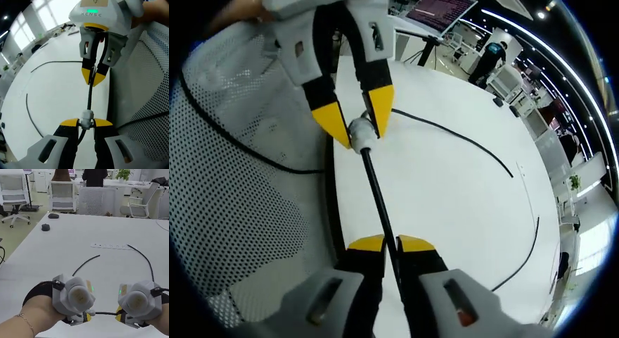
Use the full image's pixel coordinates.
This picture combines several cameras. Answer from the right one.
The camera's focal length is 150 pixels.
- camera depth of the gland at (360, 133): 10.9 centimeters
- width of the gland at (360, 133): 2.1 centimeters
